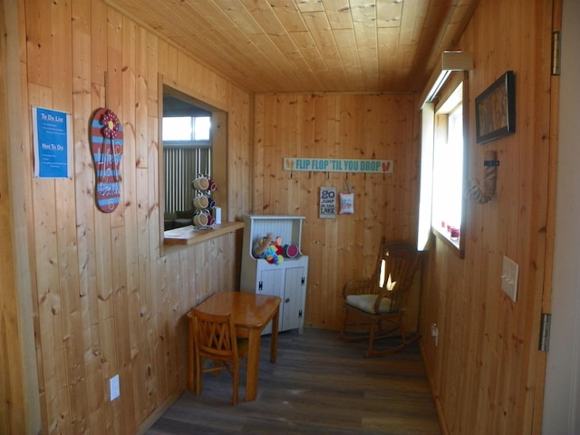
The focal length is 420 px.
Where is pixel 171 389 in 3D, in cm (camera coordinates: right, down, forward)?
(-81, 118, 287)

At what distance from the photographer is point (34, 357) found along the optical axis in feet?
5.42

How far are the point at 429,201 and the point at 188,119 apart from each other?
5587 millimetres

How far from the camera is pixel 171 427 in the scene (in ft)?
8.54

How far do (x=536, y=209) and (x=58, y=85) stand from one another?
73.6 inches

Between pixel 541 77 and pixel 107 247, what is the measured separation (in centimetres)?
197

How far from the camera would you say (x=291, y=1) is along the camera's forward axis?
6.80ft

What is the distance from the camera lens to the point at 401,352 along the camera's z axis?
3785 millimetres

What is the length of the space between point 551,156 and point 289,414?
2299 millimetres

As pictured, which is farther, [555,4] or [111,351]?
[111,351]

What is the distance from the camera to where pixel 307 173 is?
430 centimetres

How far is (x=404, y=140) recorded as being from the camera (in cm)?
410

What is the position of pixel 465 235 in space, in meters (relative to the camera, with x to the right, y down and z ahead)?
(0.91, 0.09, 2.17)

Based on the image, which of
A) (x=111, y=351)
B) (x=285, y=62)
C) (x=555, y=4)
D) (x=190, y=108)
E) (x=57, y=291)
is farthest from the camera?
(x=190, y=108)

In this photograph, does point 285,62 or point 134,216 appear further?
point 285,62

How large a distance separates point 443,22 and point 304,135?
211 centimetres

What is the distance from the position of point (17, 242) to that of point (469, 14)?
2.32 metres

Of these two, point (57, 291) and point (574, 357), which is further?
point (57, 291)

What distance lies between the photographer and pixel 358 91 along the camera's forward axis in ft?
13.5

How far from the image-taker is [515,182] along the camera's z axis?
4.63ft

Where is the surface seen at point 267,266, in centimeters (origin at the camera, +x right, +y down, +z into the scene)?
(-21, 47, 395)

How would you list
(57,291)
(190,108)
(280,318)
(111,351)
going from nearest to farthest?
1. (57,291)
2. (111,351)
3. (280,318)
4. (190,108)

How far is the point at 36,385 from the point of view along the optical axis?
1.66 metres
